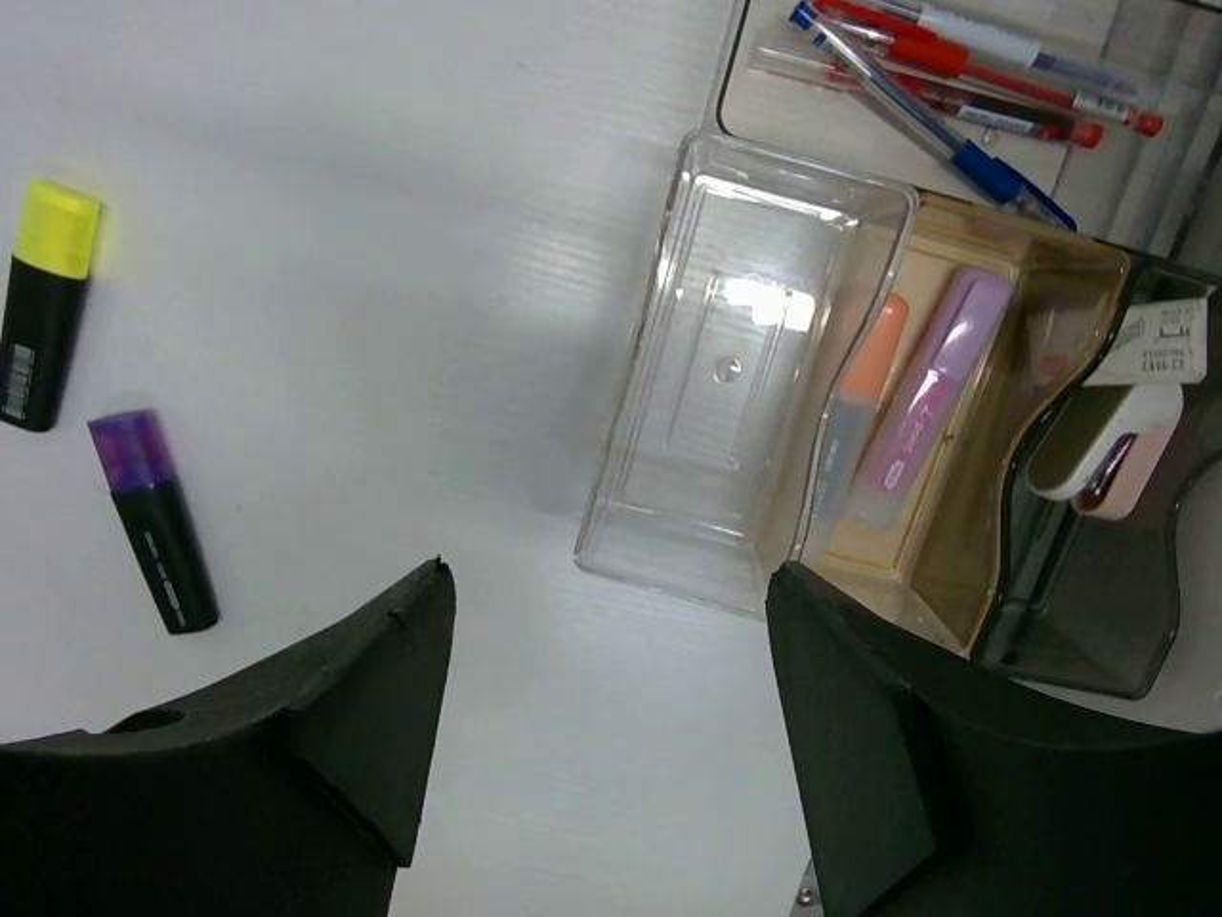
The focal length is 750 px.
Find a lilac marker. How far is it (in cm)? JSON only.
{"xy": [128, 440], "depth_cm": 32.2}
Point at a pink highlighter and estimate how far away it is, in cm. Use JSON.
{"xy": [969, 314], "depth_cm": 30.3}
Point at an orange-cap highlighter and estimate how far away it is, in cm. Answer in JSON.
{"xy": [854, 402], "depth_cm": 31.3}
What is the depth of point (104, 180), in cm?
30.7
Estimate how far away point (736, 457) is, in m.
0.337
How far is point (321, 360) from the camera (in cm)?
32.6
